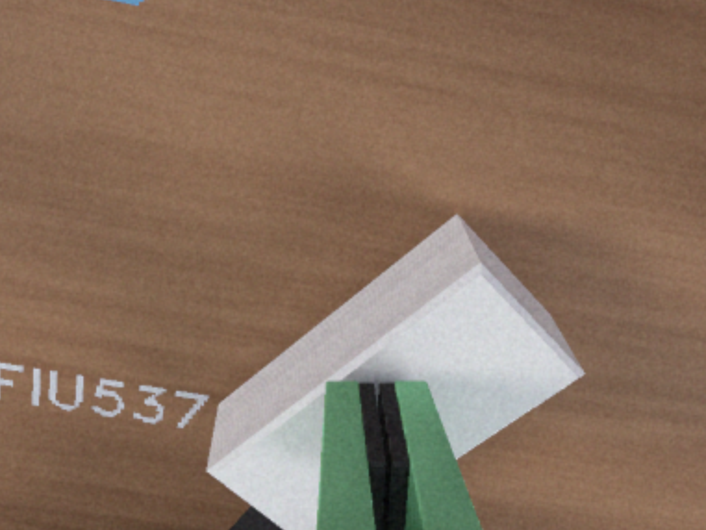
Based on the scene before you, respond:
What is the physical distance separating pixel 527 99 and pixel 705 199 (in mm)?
37

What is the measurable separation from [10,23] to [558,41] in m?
0.085

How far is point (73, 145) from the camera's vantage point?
11.3 cm

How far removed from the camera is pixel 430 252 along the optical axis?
0.119m

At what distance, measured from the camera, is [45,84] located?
10.8 centimetres

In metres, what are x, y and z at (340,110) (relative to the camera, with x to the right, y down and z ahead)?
(-0.002, -0.025, 0.113)

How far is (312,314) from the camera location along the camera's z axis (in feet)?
0.429

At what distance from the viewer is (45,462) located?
144 mm

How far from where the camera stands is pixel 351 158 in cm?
11.7

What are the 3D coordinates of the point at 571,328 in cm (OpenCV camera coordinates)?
(4.1, 1.2, 13.5)

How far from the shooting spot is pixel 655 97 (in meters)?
0.116

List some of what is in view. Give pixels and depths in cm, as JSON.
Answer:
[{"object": "block", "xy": [393, 340], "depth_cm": 11.0}]

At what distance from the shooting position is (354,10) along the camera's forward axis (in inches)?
4.19
